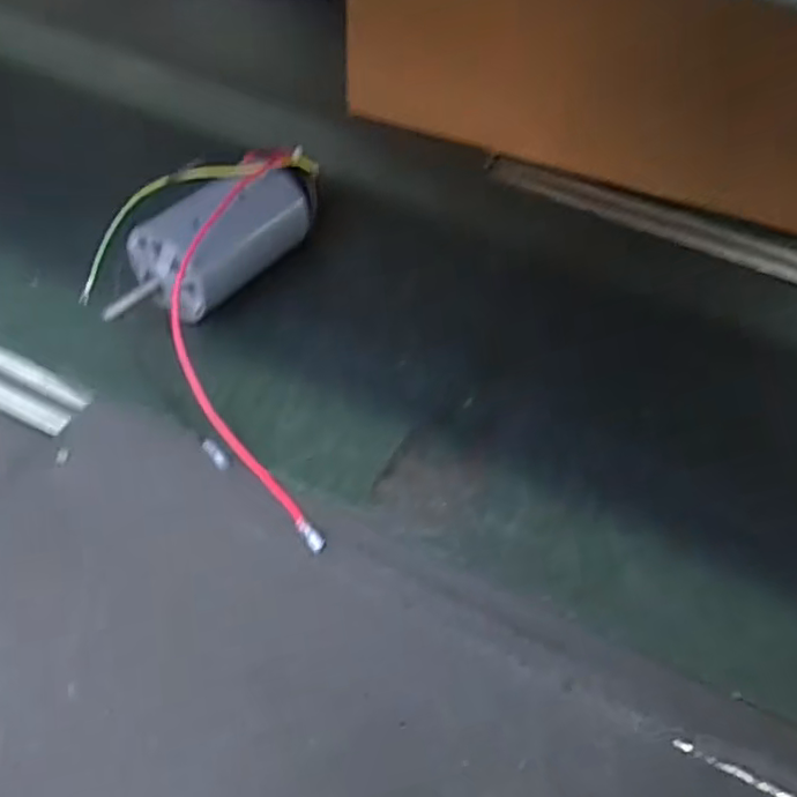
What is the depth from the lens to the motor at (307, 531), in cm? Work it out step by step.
Edges: (297, 145), (320, 553)
Physical span parallel to the image plane ≈ 30.0 cm
Span in pixels = √((320 - 297)² + (553 - 145)²) = 409 px
Focal length ≈ 710 px
Depth = focal length · physical span / span in pixels = 710 · 30.0 / 409 = 52.1 cm
